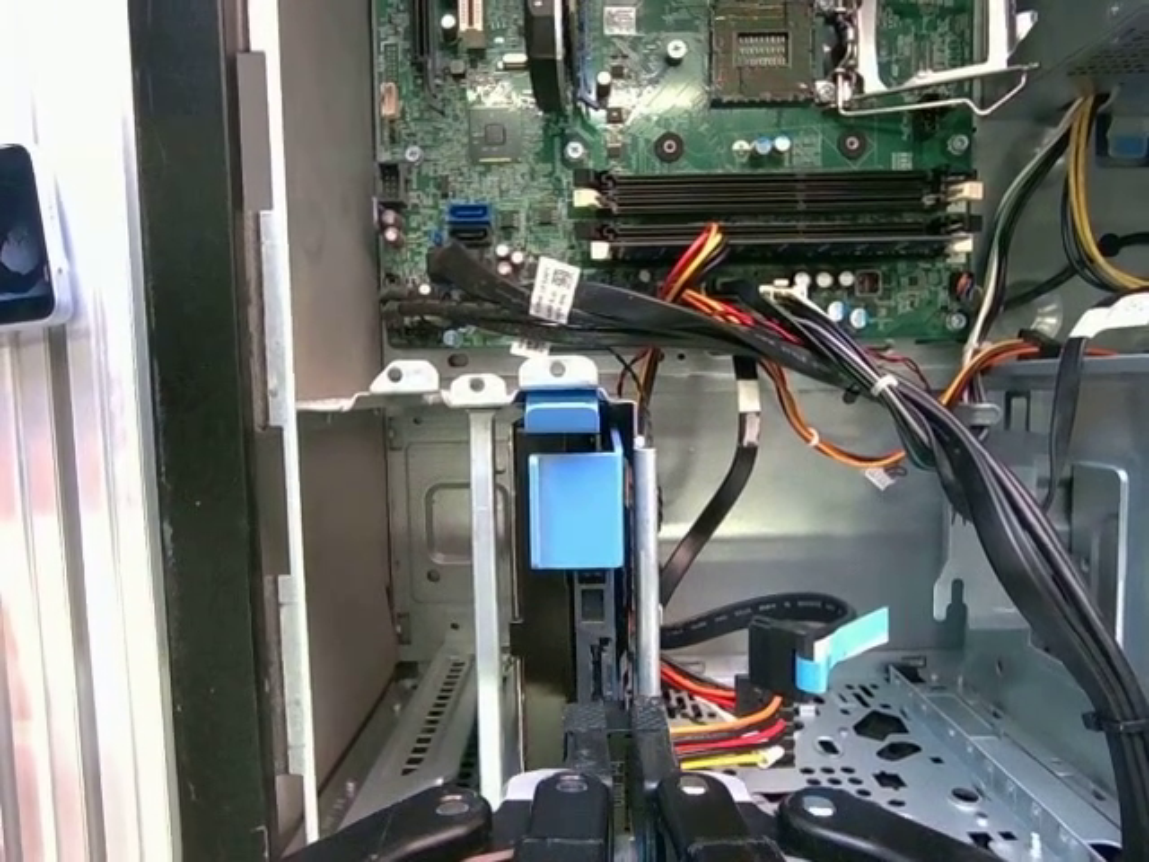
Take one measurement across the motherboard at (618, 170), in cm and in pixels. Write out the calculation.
True size ≈ 23.9 cm
Opposite edges: (379, 170), (970, 170)
Apparent size = 970 - 379 = 591 px
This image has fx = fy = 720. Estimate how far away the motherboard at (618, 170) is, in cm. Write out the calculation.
Distance = focal length · true size / apparent size = 720 · 23.9 / 591 = 29.1 cm
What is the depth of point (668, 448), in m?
0.316
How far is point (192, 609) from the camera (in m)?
0.146
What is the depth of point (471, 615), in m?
0.319
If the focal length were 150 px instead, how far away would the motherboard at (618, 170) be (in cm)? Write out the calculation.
Distance = focal length · true size / apparent size = 150 · 23.9 / 591 = 6.1 cm
